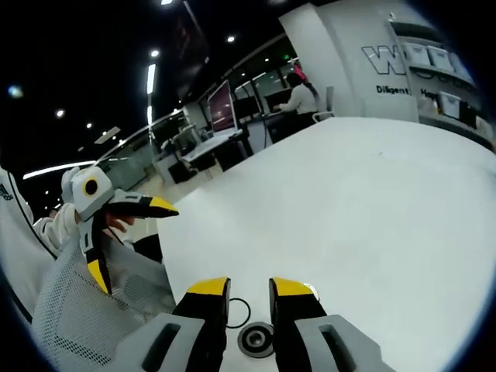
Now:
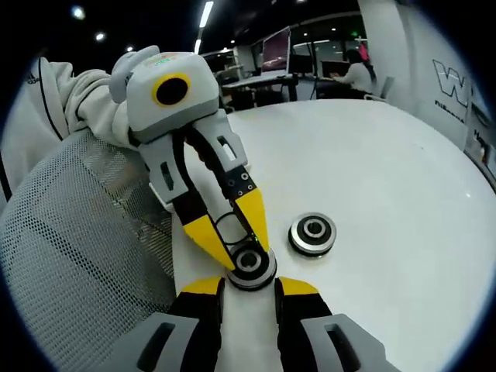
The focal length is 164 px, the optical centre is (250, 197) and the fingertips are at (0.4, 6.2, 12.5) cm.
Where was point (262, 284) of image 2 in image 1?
[269, 354]
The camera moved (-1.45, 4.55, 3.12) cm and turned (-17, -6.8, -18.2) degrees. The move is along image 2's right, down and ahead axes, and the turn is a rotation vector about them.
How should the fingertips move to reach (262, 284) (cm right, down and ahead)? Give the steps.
Same point in image 1: (269, 354)
Lens distortion: too large to triangulate
Estimated depth ≈ 11.1 cm
Right of the camera ≈ 0.9 cm
Down from the camera ≈ 6.6 cm
From the fingertips = (right, down, depth) - fingertips = (0.9, 6.6, 11.1) - (0.4, 6.2, 12.5) = (0.5, 0.4, -1.4) cm
Would closing now pinch that exact spot? yes
